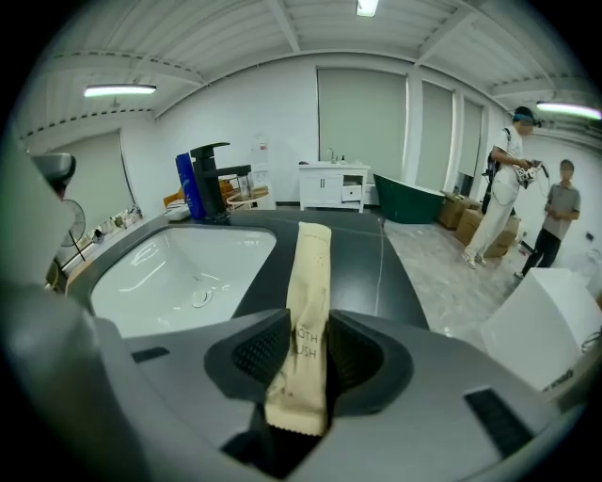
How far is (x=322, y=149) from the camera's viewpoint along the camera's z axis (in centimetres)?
232.6

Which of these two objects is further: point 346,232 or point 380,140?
point 380,140

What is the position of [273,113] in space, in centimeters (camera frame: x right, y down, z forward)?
(-56.2, -227.8, 203.2)

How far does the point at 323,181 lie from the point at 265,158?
1033 millimetres

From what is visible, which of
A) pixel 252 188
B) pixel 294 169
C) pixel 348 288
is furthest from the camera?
pixel 294 169

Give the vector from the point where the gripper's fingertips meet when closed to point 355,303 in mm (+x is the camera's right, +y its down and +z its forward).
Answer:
(57, 11, 23)

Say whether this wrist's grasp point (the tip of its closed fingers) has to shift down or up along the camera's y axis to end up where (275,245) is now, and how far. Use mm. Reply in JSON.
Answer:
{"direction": "up", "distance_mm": 44}

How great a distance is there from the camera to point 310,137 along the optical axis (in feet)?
7.273

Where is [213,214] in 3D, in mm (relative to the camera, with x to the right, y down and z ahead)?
(-232, -64, 321)

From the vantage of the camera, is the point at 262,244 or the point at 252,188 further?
the point at 252,188

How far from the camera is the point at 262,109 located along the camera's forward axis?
6.565 ft

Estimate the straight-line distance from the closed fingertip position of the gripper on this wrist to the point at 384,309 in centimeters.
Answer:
8.8

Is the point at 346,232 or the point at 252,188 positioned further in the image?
the point at 252,188

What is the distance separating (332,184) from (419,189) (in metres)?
1.303

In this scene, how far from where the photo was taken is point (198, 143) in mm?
2388

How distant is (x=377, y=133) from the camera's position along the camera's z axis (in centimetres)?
201.0

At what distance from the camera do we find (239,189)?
2.579 meters

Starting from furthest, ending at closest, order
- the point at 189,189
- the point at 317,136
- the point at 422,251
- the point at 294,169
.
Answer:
the point at 294,169 → the point at 317,136 → the point at 422,251 → the point at 189,189

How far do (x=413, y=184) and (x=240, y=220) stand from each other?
121.62 inches

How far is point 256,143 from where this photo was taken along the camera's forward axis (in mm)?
1965

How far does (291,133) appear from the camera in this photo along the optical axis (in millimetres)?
2204

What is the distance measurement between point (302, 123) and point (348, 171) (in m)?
1.272

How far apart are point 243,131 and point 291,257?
3.168 m

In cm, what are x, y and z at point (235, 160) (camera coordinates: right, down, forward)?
(-142.3, -163.6, 254.7)

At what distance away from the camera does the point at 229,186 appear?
100.90 inches

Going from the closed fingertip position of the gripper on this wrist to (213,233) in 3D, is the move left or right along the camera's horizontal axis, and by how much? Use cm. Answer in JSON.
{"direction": "left", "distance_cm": 19.7}

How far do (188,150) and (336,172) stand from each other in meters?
3.469
